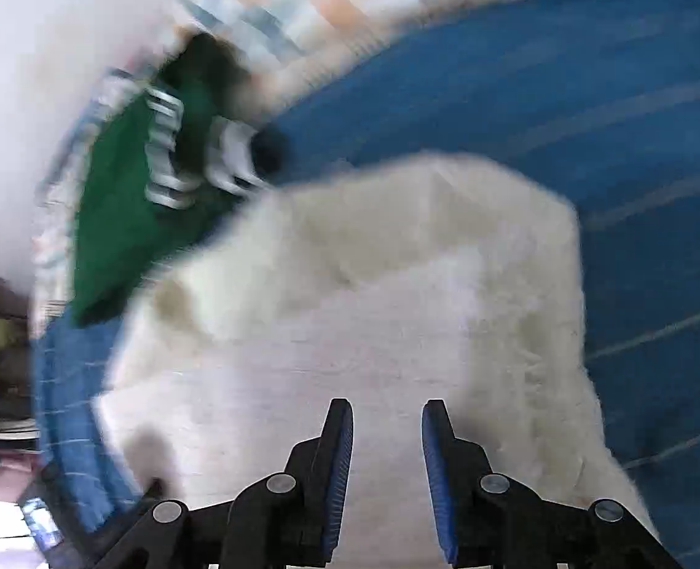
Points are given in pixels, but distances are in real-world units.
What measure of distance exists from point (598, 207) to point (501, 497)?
0.124 metres

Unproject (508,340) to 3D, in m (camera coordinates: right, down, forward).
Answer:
(0.060, 0.021, 0.133)

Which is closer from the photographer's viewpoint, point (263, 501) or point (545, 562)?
point (545, 562)

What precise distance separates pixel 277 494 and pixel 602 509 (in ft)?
0.227

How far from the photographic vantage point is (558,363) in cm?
12.6

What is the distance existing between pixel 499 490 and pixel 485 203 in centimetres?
12.0

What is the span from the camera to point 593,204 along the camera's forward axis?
131 mm

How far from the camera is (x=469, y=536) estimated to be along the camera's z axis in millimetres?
60

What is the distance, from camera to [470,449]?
0.085 meters

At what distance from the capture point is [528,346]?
0.427 feet

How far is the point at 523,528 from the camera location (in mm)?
55

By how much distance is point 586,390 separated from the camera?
0.120 meters

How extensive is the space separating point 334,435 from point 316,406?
0.061 metres

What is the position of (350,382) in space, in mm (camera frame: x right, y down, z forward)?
(0, 40, 152)

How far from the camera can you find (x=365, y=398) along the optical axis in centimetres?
14.7

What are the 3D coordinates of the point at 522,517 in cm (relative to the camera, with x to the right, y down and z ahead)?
(3.3, 4.5, 5.8)

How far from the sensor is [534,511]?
0.192 ft

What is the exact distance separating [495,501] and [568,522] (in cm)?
1.7

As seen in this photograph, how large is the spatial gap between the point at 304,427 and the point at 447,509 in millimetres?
96
